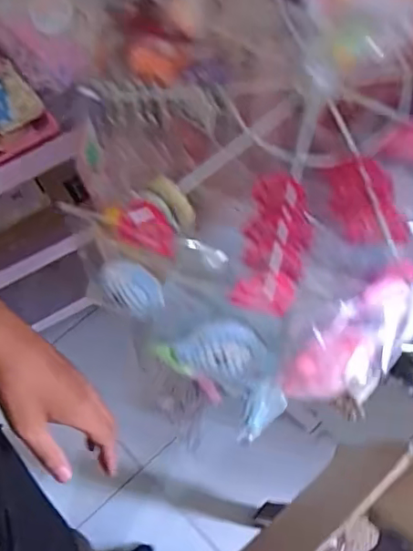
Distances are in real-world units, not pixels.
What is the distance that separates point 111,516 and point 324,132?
1065mm

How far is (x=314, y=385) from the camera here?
0.53 meters

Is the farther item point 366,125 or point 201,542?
point 201,542

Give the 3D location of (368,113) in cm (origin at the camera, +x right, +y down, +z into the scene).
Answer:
(13.0, -12.8, 50.3)

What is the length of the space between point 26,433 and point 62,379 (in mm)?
53

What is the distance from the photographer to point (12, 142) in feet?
2.90

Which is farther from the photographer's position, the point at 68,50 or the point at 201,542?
the point at 201,542

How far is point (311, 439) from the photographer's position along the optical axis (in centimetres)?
135.4

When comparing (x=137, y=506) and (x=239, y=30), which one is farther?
(x=137, y=506)

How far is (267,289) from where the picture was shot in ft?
1.42

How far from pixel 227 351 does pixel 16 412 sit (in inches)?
7.37

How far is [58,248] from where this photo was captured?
3.794ft

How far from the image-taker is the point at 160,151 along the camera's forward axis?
1.701 feet

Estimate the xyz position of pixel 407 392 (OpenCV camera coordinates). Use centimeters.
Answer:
(51.2, 30.7, 150.9)

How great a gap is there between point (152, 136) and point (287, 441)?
0.98 metres

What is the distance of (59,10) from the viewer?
0.89m

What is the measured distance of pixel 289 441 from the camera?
4.335 ft

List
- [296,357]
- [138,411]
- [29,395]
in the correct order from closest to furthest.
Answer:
[29,395] < [296,357] < [138,411]

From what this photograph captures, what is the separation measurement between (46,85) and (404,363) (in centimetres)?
108.6

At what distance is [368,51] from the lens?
297 millimetres

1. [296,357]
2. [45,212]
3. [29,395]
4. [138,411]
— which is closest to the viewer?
[29,395]

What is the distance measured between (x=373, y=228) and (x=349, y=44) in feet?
0.68

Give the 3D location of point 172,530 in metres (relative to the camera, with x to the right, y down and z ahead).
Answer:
(-0.077, 0.589, 1.278)
